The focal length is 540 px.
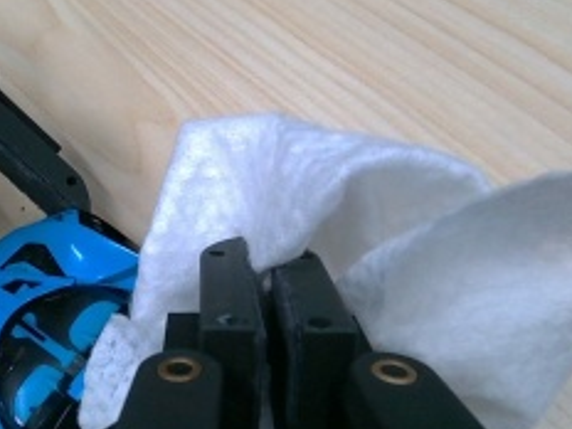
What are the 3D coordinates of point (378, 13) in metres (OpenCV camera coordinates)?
(0.034, -0.076, 0.215)

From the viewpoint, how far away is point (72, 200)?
140 mm

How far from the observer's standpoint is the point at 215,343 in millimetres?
71

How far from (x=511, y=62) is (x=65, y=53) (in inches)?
6.44

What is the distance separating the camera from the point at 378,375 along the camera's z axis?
6.9cm

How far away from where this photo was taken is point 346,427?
0.230ft

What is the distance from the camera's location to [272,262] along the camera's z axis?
0.316 feet

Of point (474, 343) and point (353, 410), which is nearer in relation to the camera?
point (353, 410)

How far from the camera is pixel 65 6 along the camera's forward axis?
222 mm

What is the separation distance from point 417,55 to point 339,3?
0.040 m

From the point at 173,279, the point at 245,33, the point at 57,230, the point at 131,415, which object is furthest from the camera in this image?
the point at 245,33

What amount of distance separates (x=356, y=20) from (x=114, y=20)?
0.315 ft

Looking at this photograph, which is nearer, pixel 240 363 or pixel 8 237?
pixel 240 363

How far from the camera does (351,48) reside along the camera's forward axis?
204 mm

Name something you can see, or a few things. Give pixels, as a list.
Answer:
- white wipe [420, 269]

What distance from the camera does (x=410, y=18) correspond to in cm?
21.2

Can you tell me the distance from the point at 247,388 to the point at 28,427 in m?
0.048

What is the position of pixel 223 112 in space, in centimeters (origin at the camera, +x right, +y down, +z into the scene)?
(-2.2, -3.5, 18.8)
